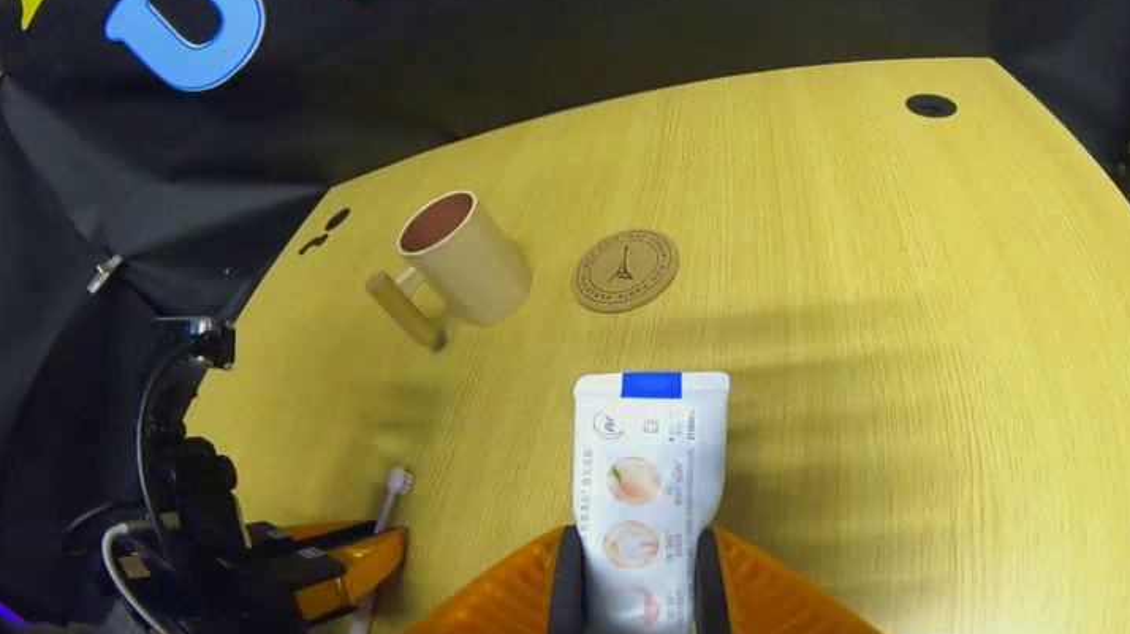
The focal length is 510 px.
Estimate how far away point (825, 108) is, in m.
0.466
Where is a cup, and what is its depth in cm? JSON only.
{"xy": [462, 258], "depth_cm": 37.8}
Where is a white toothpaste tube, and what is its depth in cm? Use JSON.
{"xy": [640, 495], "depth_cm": 12.4}
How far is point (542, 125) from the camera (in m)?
0.653
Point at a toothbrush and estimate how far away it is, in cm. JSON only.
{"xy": [380, 513], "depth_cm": 33.1}
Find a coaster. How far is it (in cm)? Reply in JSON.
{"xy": [627, 267], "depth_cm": 40.9}
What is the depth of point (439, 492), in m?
0.328
